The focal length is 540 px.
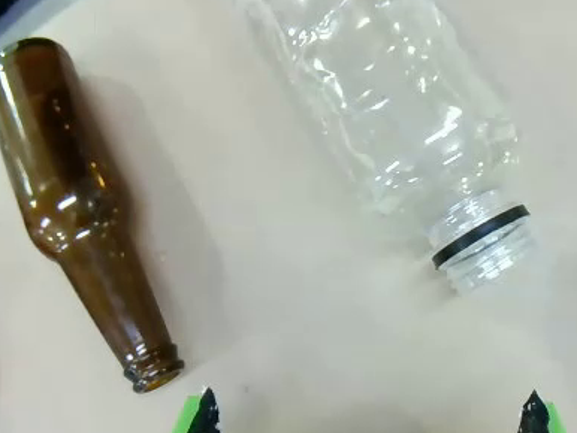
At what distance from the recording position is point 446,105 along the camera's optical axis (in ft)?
0.815

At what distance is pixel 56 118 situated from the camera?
0.242 meters

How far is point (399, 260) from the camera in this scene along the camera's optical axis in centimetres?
23.9

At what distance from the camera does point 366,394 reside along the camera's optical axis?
230 millimetres

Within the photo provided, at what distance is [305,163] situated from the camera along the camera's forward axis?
0.847ft

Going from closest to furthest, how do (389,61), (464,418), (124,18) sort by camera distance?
(464,418)
(389,61)
(124,18)

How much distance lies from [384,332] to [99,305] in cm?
12.7

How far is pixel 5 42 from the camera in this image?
1.566 metres

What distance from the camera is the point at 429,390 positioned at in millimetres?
224

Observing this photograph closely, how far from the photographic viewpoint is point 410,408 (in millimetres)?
224

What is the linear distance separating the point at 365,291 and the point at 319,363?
3.9 cm

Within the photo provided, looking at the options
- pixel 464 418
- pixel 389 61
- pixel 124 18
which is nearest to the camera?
pixel 464 418

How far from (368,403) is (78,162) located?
17.1cm

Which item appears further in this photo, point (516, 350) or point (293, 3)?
point (293, 3)

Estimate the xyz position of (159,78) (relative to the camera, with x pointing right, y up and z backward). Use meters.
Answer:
(-0.071, 0.077, -0.289)

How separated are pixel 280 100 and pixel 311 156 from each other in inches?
1.36

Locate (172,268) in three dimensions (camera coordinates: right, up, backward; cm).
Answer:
(-5.7, -2.5, -26.4)

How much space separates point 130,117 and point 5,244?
10.7 cm

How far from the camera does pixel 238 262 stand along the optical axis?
0.256 meters

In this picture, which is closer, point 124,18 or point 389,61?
point 389,61

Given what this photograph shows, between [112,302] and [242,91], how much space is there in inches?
4.87

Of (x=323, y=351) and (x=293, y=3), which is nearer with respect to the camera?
(x=323, y=351)

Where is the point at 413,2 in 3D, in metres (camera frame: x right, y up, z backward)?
(0.063, 0.113, -0.263)
